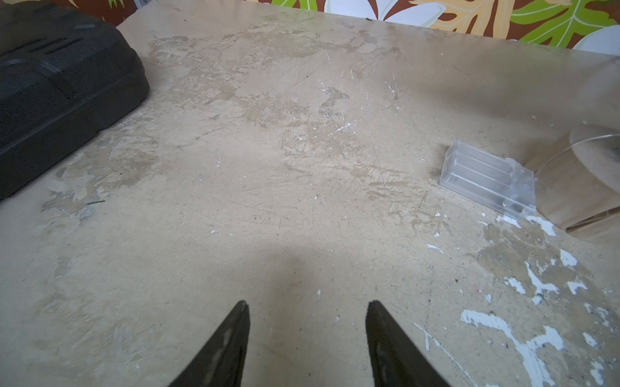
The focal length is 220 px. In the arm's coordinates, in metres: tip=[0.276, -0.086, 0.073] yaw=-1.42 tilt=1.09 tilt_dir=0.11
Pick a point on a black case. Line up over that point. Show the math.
Black case: at (74, 82)
Spot straight below the gripper: (300, 329)
Error right in the image: about -0.199 m
Error up in the image: about 0.163 m
Image right, in the arm's axes = (cos(yaw), sin(yaw)) = (cos(-1.42), sin(-1.42)) = (0.150, -0.989)
Image up, in the arm's axes = (-sin(yaw), cos(yaw)) = (0.989, 0.150)
Move = error right * image right + error up * image up = -0.199 * (0.150, -0.989) + 0.163 * (0.989, 0.150) = (0.131, 0.221) m
Goal = tip + move = (0.276, -0.086) + (0.131, 0.221) = (0.407, 0.135) m
Distance to move = sqrt(0.131^2 + 0.221^2) = 0.257 m
Lined up already (within 0.02 m)? 0.257 >= 0.02, so no
